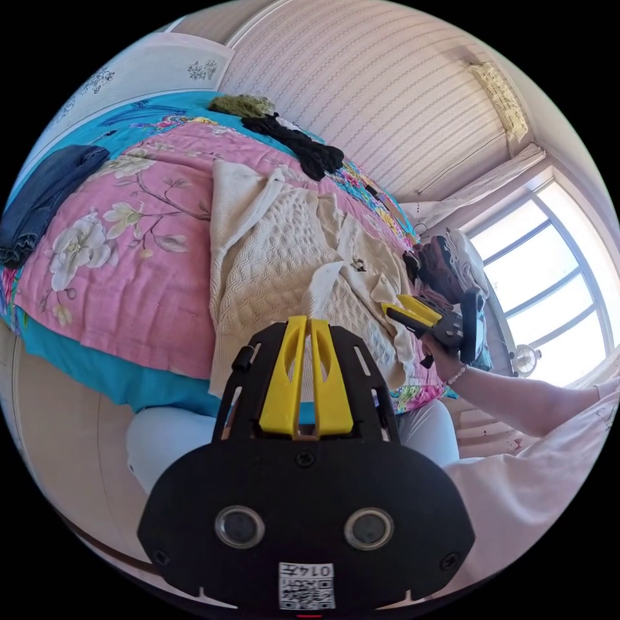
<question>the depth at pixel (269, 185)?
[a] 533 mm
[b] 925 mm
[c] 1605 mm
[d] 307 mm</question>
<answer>d</answer>
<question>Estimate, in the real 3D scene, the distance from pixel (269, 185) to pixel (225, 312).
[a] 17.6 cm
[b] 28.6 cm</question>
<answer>b</answer>
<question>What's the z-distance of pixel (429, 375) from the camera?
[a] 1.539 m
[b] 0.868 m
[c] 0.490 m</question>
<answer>c</answer>
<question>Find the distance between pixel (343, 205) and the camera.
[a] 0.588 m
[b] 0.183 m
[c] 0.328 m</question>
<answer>a</answer>
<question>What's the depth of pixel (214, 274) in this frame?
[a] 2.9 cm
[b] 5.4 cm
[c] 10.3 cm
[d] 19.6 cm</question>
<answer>d</answer>
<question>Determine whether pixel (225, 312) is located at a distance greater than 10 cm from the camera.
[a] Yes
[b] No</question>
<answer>a</answer>
